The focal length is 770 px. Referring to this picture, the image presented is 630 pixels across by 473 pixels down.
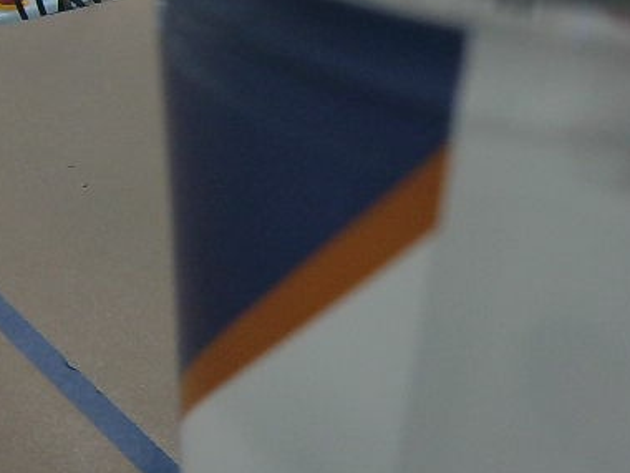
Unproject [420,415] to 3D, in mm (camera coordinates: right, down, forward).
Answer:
(19, 32, 141)

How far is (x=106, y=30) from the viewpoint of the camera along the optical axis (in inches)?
21.75

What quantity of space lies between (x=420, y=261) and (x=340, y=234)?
0.02m

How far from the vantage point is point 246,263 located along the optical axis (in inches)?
5.99

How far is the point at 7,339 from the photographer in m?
0.31

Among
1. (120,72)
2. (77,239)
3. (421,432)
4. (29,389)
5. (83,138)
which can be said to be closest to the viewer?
(421,432)

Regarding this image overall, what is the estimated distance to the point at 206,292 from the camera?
160mm

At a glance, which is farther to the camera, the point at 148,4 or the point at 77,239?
the point at 148,4

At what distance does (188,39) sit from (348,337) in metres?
0.07

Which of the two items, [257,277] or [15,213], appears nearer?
[257,277]

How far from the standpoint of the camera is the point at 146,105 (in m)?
0.47

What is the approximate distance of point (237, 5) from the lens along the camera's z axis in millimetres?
155

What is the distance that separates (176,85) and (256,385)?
65 mm

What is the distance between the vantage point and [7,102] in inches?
18.03

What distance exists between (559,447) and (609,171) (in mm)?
56

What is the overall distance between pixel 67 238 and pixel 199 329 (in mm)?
218

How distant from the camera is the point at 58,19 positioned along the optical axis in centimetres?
56.2

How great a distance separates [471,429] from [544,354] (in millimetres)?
21

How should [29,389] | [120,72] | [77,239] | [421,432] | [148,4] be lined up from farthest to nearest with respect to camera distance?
[148,4]
[120,72]
[77,239]
[29,389]
[421,432]

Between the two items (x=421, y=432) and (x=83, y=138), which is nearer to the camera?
(x=421, y=432)

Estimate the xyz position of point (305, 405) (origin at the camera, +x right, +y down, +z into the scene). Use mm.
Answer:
(-2, 31, 145)

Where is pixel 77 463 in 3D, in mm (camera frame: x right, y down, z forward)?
(-78, 75, 265)

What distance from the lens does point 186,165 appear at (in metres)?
0.16
